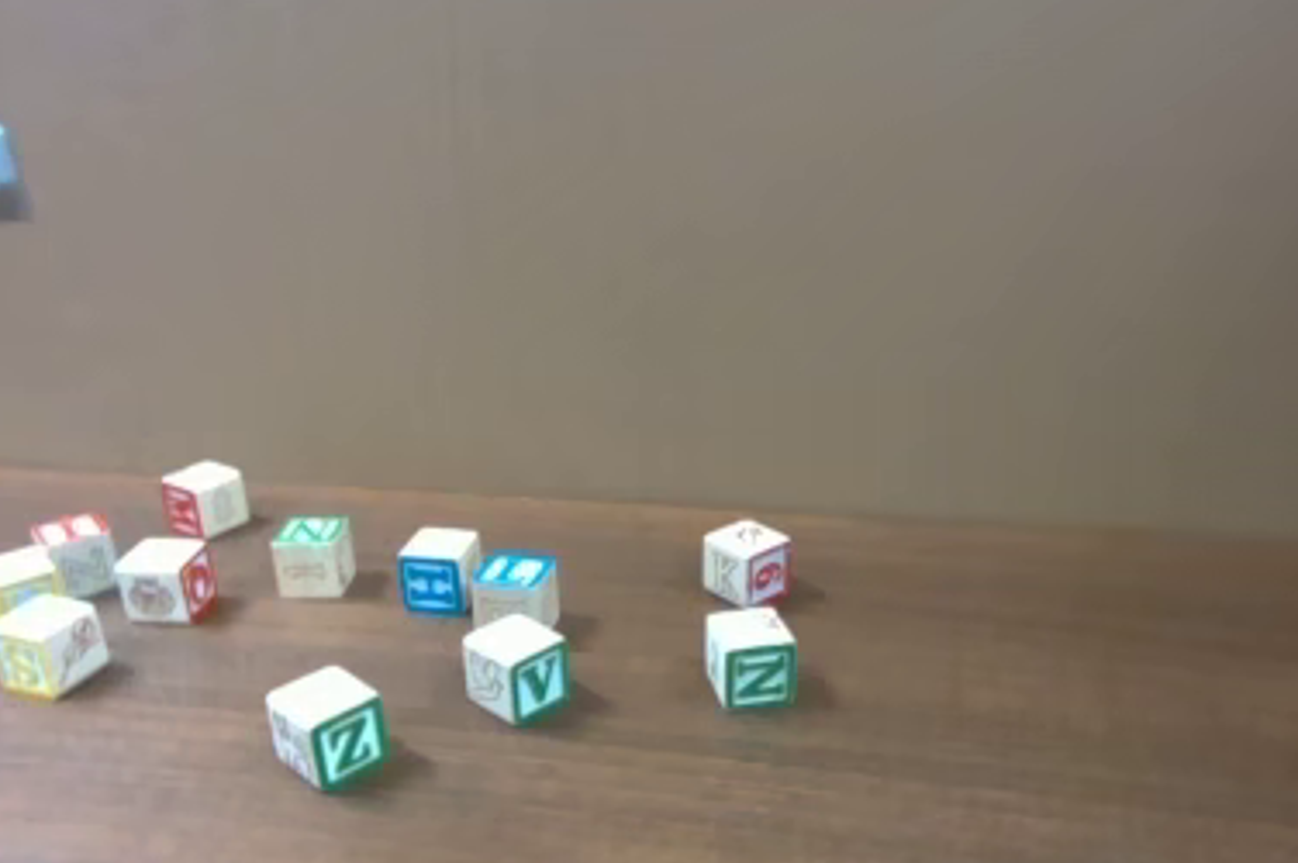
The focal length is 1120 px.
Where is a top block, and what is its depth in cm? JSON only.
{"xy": [740, 554], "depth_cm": 52.5}
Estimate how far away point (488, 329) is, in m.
0.618
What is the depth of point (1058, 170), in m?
0.544
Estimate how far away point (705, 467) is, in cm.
63.8
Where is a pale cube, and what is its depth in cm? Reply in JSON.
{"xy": [326, 709], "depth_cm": 40.5}
